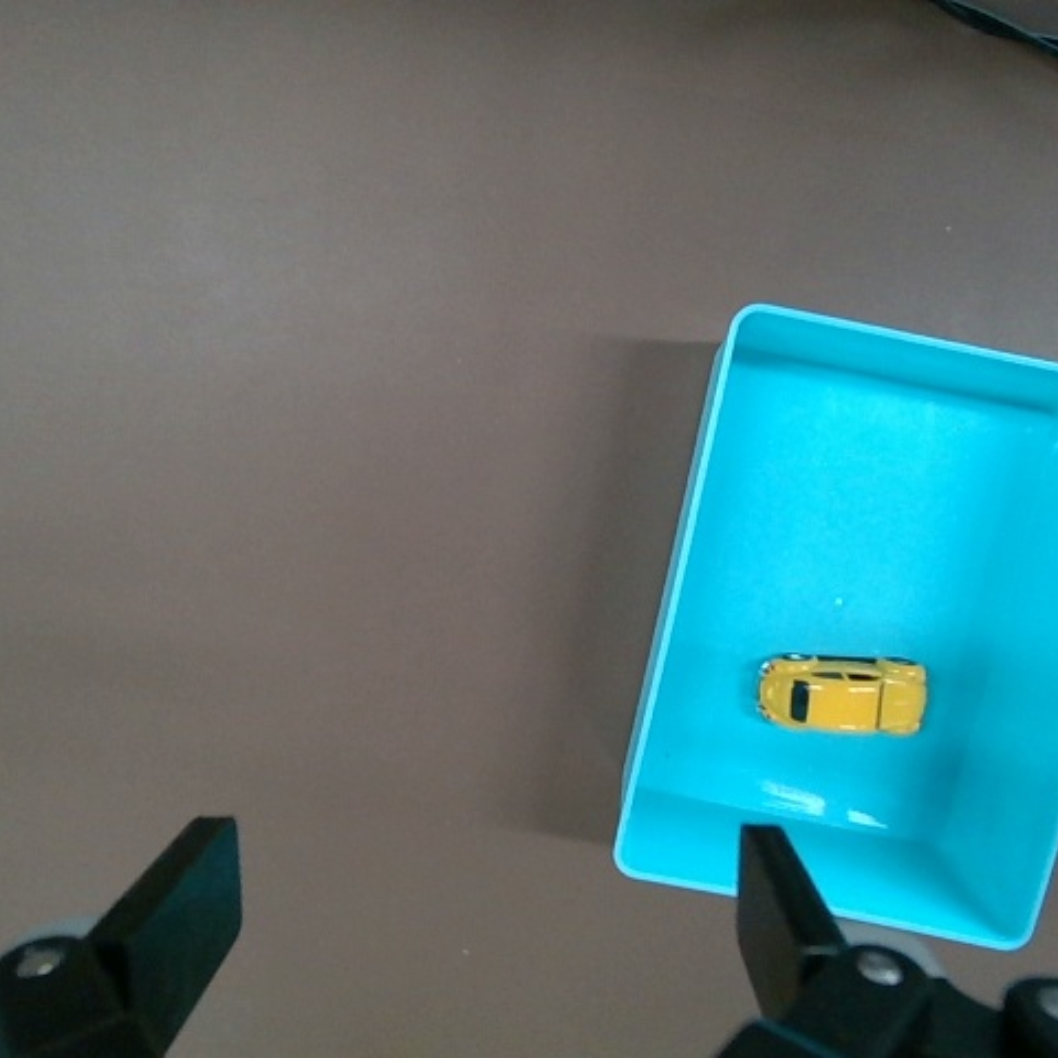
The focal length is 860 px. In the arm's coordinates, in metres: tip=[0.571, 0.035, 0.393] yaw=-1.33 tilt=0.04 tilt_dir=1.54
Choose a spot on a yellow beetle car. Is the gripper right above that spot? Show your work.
Yellow beetle car: pixel (807, 693)
Where the gripper would land: (555, 560)
Error right in the picture ≈ 0.156 m
Error up in the picture ≈ -0.078 m
Picture right, in the arm's axes = (cos(yaw), sin(yaw)) = (cos(-1.33), sin(-1.33)) = (0.238, -0.971)
Picture up, in the arm's axes = (-sin(yaw), cos(yaw)) = (0.971, 0.238)
Move = error right × picture right + error up × picture up = 0.156 × (0.238, -0.971) + (-0.078) × (0.971, 0.238) = (-0.039, -0.170) m
New position = tip + move = (0.571, 0.035) + (-0.039, -0.170) = (0.532, -0.135) m
Distance to move = √((-0.039)² + (-0.170)²) = 0.174 m
Lined up (within 0.02 m)? 0.174 ≥ 0.02, so no
